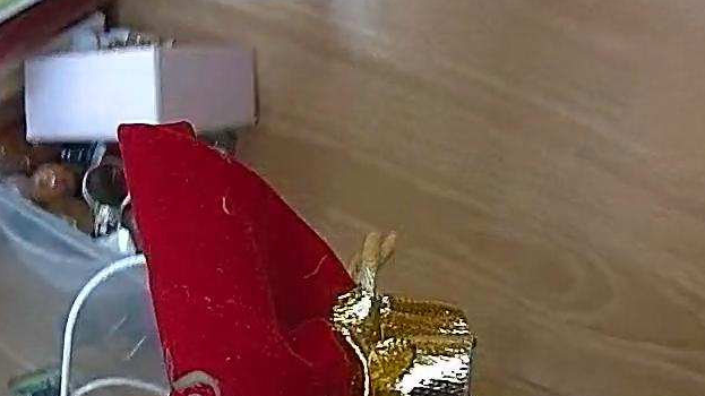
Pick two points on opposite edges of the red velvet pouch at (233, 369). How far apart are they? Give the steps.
True span ≈ 2.5 cm
Opposite edges: (169, 379), (351, 351)
Apparent span = √((351 - 169)² + (379 - 351)²) = 184 px
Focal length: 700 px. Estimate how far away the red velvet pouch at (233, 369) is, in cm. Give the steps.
Distance from the camera = focal length × true span / apparent span = 700 × 2.5 / 184 = 9.5 cm
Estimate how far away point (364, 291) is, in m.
0.102
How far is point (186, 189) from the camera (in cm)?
9.9
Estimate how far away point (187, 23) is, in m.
0.307
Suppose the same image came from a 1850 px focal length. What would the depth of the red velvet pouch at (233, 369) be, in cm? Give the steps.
Distance from the camera = focal length × true span / apparent span = 1850 × 2.5 / 184 = 25.1 cm
